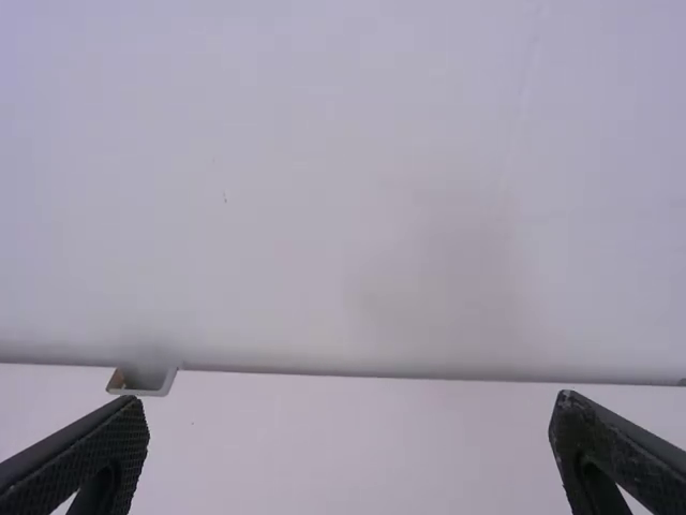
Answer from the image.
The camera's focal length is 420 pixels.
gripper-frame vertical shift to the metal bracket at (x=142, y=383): 253 mm down.
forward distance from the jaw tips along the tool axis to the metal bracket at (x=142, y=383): 290 mm.
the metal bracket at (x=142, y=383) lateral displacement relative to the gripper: 228 mm to the left.
